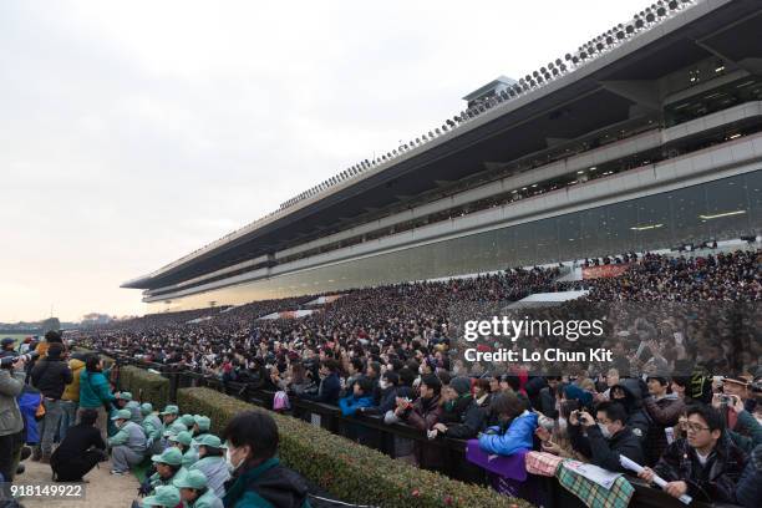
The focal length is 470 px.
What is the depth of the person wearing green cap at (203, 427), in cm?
562.1
